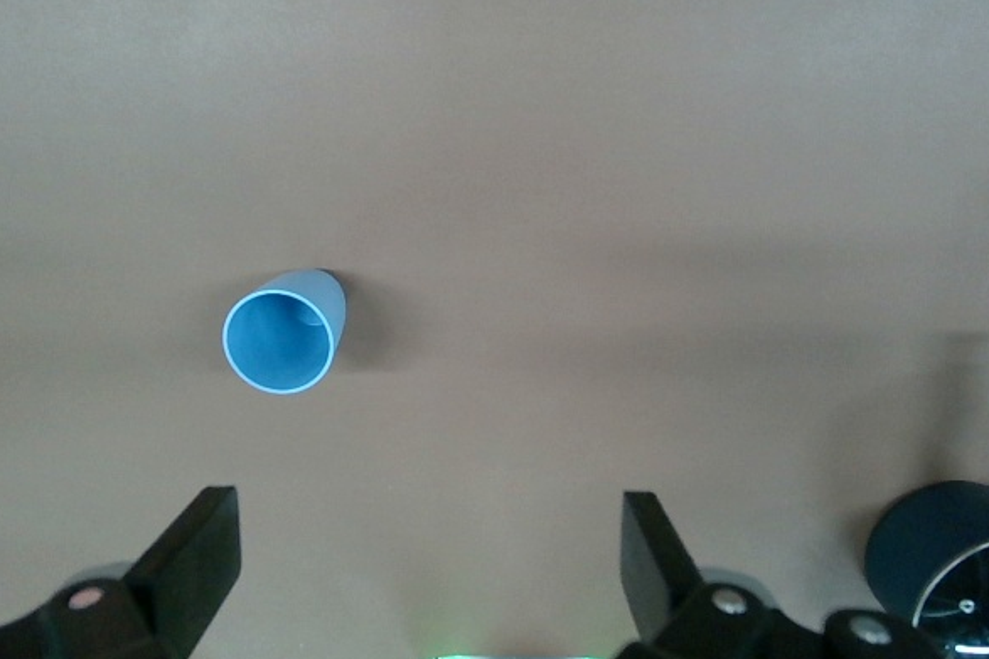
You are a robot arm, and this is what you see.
how far left-right is the greyer blue cup at (x=282, y=332) relative to the hand
[inches]
=> Left 5.8 in
how far ahead of the gripper tips is the greyer blue cup at (x=282, y=332) along its axis
[inches]
=> 14.7 in
